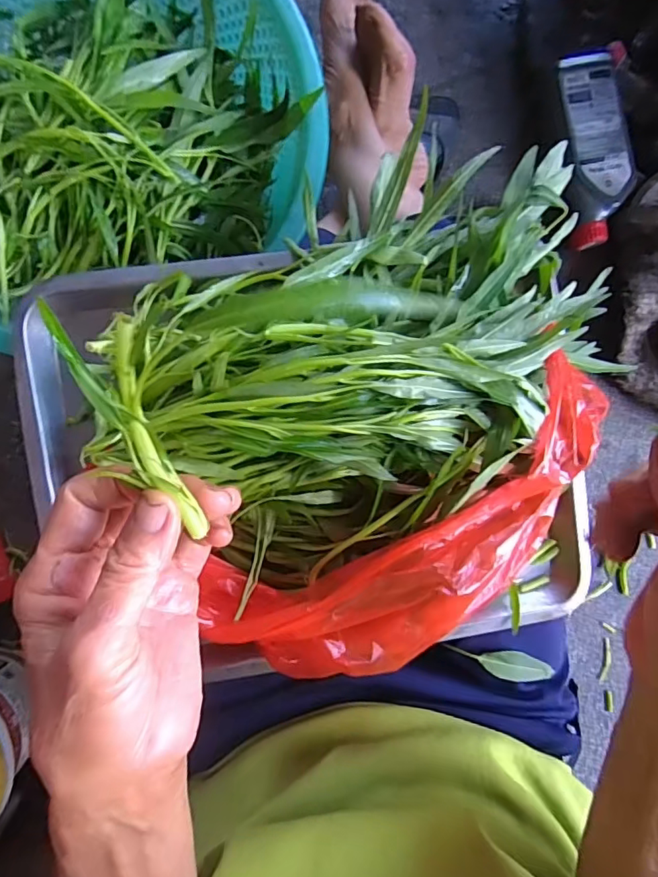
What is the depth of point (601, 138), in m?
0.644
